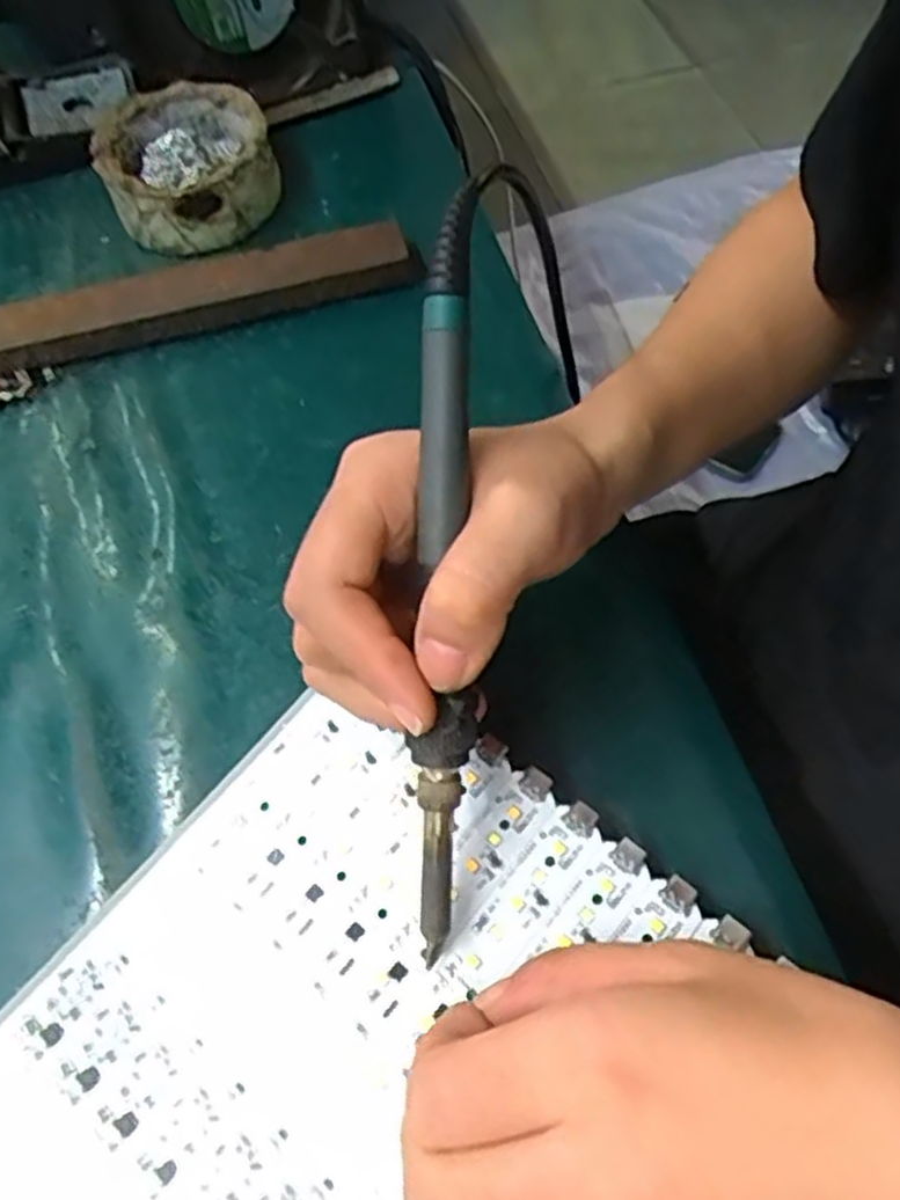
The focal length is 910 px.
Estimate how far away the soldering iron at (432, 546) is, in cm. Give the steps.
Edges: (462, 187), (432, 965)
Physical span across the line of sight ≈ 20.4 cm
Apparent span = √((462 − 432)² + (965 − 187)²) = 779 px
Depth = focal length × physical span ÷ apparent span = 910 × 20.4 ÷ 779 = 23.8 cm
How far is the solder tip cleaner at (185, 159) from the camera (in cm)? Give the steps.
Edges: (92, 166), (280, 167)
Physical span across the line of sight ≈ 9.3 cm
Apparent span = √((280 − 92)² + (167 − 166)²) = 188 px
Depth = focal length × physical span ÷ apparent span = 910 × 9.3 ÷ 188 = 45.0 cm
